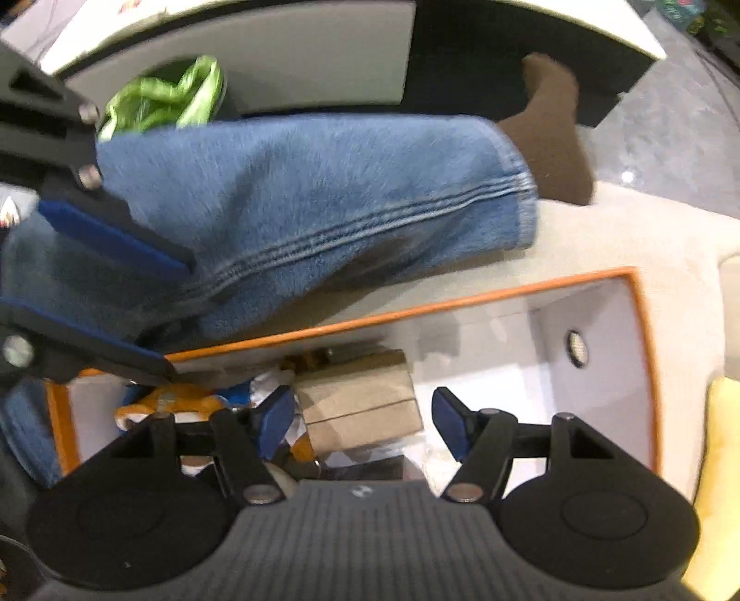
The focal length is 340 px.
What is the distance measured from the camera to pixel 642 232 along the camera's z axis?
0.802ft

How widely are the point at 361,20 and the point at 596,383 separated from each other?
548 millimetres

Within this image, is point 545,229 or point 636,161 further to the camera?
point 636,161

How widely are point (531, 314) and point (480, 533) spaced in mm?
196

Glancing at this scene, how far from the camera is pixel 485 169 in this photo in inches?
7.62

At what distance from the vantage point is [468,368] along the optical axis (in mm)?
211

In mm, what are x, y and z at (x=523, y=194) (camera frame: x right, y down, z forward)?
(102, -82, 205)

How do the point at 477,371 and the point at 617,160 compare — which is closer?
the point at 477,371

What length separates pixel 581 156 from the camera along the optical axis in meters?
0.26

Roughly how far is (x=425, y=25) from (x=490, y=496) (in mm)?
585

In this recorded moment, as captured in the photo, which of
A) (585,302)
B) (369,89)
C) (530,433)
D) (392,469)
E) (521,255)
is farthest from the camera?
(369,89)

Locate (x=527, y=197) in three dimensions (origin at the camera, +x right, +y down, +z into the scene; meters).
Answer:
(0.105, -0.080, 0.206)

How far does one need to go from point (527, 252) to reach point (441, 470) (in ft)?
0.54

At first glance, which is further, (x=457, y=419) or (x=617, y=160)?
(x=617, y=160)

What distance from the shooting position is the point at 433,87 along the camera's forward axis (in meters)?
0.54

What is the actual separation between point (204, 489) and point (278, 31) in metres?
0.60

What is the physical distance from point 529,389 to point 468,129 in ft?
0.57

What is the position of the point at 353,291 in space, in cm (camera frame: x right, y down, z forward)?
(-1.1, -1.6, 22.0)

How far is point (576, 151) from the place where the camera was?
0.842 ft

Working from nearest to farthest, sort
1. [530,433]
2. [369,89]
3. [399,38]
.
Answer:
[530,433] < [399,38] < [369,89]

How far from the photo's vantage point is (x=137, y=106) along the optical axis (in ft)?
1.47

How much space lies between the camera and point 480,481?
0.06m

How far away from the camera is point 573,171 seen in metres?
0.25
